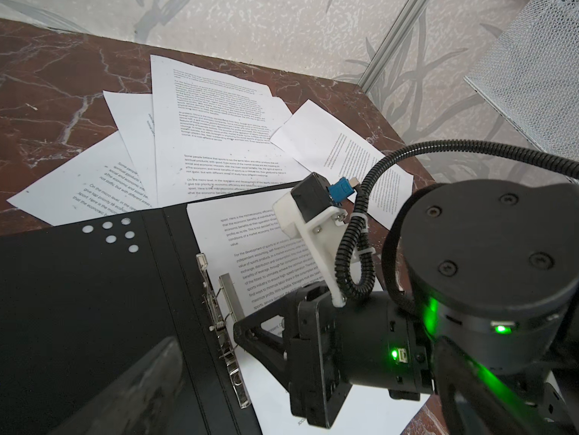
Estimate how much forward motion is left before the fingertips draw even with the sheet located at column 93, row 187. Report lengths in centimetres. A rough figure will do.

18 centimetres.

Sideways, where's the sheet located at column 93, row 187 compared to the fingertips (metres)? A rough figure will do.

Left 0.22 metres.

